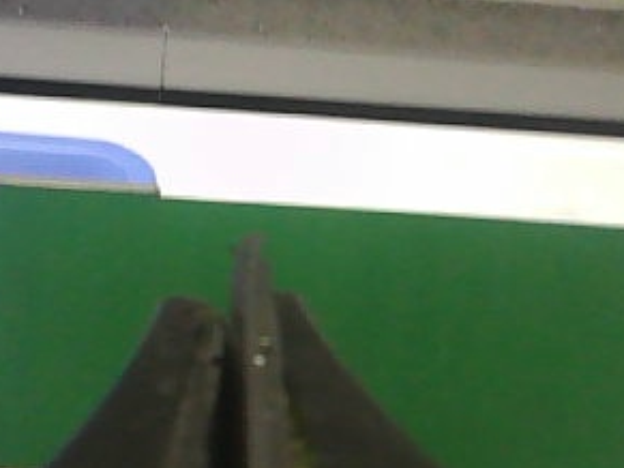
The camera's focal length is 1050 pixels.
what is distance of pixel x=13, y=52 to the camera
That's 23.9 inches.
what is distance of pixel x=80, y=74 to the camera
That's 24.5 inches.
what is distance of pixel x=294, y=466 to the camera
That's 3.2 inches.
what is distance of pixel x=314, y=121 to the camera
That's 25.5 inches.
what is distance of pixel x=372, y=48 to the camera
That's 24.6 inches.
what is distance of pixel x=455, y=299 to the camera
That's 17.3 inches.
